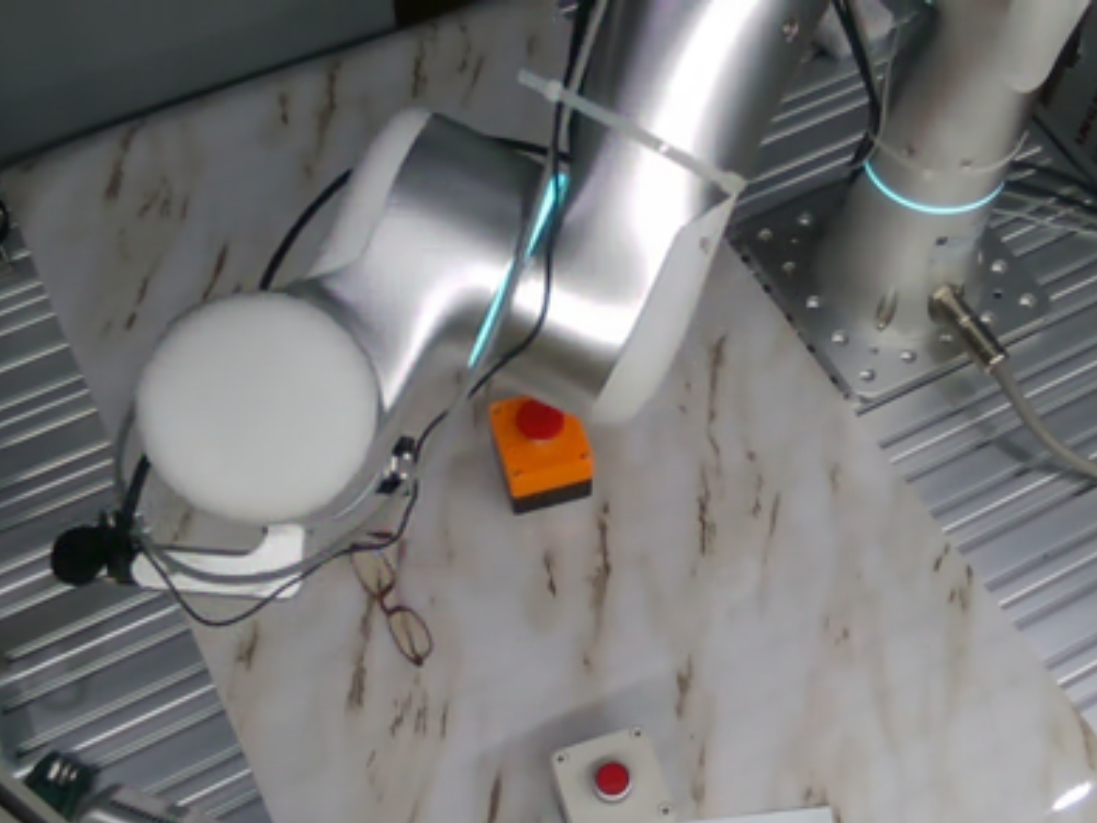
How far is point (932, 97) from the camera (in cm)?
99.3
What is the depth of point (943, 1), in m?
0.925
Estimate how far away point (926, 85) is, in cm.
99.1
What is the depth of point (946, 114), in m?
0.997
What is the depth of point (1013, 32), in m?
0.904
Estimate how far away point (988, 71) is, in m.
0.953
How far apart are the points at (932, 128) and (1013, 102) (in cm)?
6.2
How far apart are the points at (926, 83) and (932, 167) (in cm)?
7.6
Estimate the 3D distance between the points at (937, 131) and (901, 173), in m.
0.059
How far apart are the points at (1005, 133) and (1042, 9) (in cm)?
14.4
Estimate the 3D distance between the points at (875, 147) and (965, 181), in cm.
7.9
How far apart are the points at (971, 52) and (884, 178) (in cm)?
15.5
